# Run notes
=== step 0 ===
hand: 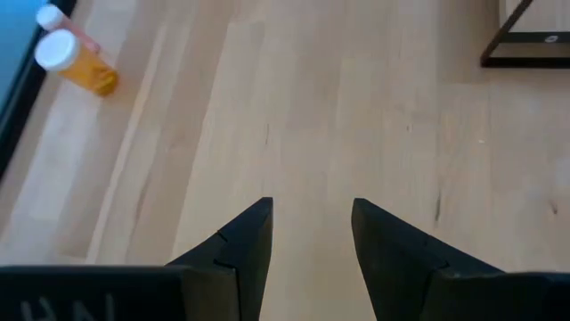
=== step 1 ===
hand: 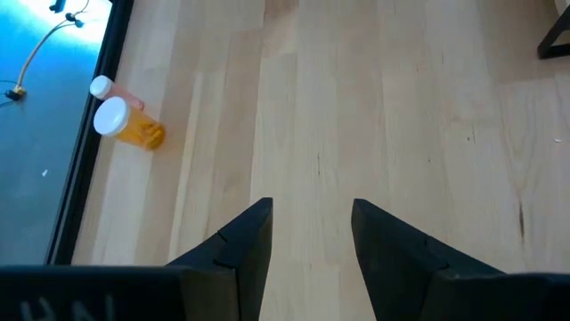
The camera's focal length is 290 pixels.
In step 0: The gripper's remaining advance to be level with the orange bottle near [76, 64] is 219 mm.
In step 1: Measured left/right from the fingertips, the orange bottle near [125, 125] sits 188 mm left.
